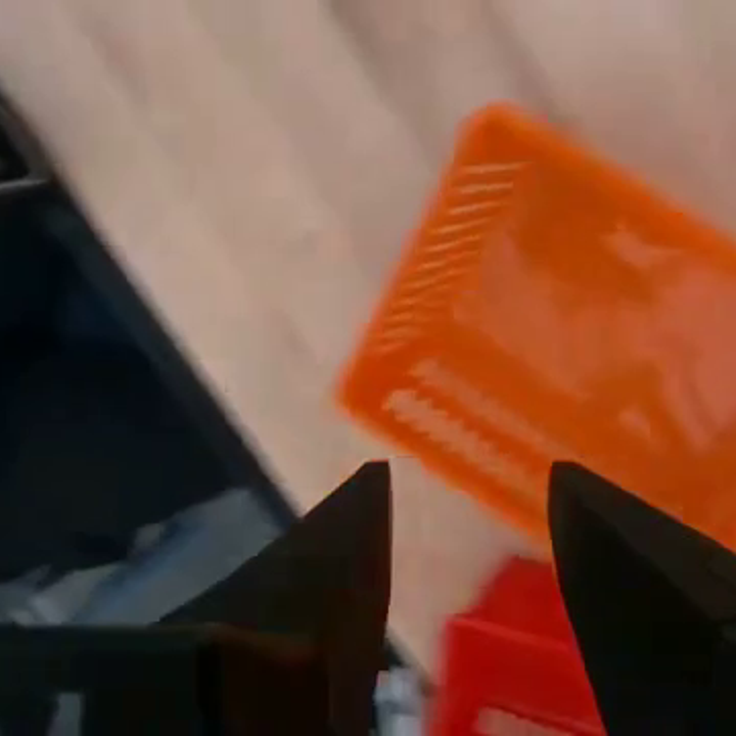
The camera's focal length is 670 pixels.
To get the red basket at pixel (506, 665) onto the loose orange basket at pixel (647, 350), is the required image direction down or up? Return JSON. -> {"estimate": "up"}
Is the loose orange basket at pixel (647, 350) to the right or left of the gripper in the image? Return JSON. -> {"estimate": "right"}
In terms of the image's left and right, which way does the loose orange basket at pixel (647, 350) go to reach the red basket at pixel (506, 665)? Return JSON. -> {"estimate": "left"}
